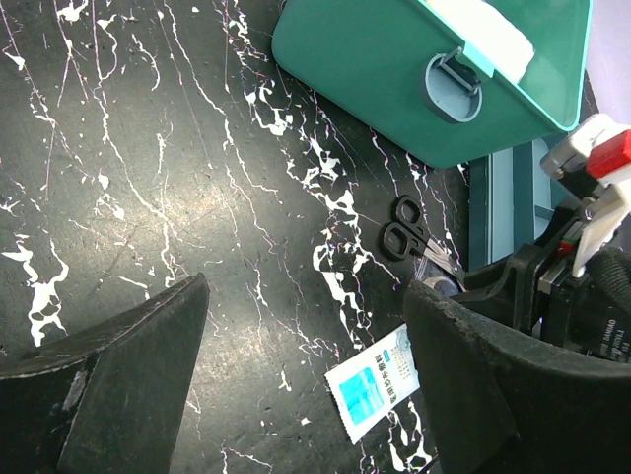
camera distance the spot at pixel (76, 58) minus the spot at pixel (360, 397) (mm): -66
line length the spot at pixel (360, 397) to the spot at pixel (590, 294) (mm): 176
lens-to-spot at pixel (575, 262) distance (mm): 217
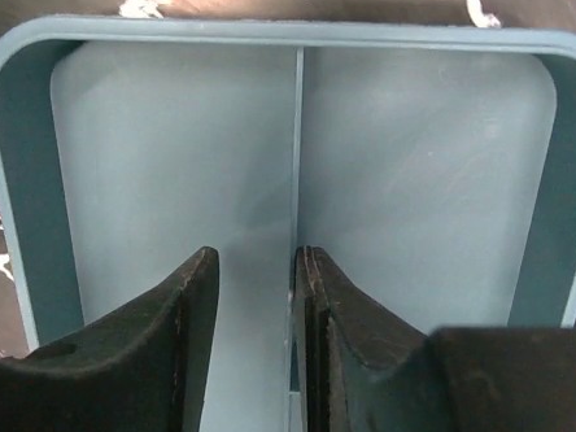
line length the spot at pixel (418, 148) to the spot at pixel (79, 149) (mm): 101
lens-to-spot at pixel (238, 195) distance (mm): 158
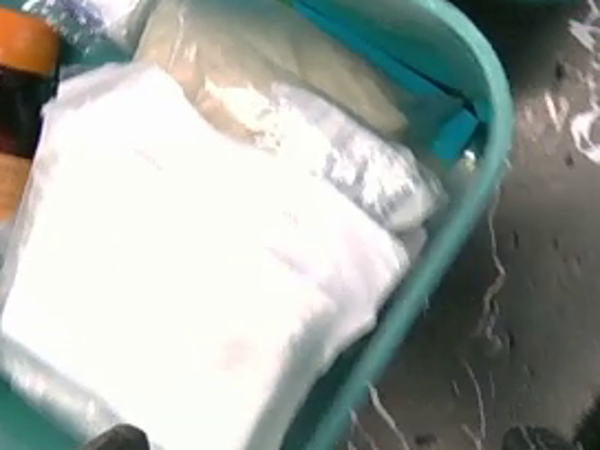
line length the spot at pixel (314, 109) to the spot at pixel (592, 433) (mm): 140
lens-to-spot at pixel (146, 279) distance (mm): 210
